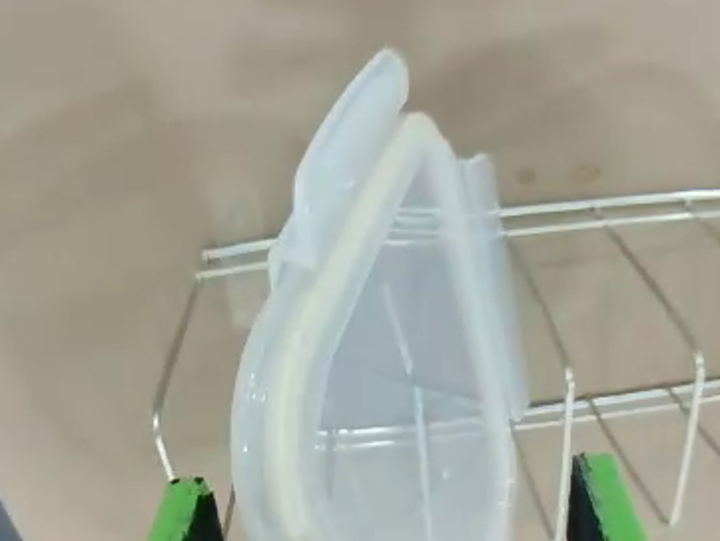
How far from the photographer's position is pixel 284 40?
0.791 feet

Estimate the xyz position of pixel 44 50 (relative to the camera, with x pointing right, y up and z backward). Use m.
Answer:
(-0.114, 0.081, -0.239)

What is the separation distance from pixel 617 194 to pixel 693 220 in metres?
0.035

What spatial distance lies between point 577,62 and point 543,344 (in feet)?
0.373

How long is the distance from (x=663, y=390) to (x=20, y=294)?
27.7 cm

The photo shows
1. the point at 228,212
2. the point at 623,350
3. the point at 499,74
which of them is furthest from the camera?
the point at 623,350

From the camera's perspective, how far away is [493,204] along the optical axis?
26.4 cm

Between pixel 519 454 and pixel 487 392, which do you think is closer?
pixel 487 392

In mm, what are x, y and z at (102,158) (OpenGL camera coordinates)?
(-95, 42, -256)

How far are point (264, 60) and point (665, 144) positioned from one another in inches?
5.89

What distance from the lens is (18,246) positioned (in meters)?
0.269

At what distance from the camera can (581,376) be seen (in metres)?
0.296

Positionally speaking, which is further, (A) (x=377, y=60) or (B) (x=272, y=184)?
(B) (x=272, y=184)

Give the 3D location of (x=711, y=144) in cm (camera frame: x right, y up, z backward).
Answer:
(13.3, 5.1, -25.5)

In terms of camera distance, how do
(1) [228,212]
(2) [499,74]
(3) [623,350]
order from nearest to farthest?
1. (2) [499,74]
2. (1) [228,212]
3. (3) [623,350]

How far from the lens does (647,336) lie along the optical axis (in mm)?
289

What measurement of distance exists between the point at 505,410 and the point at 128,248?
166 mm

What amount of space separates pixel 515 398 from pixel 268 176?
13.6cm

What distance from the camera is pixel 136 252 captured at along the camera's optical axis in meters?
0.272

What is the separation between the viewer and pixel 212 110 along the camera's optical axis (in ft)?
0.822

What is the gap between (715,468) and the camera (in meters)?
0.320

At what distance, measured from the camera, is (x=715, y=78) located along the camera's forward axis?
24.4 cm

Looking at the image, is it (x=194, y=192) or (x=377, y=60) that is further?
(x=194, y=192)
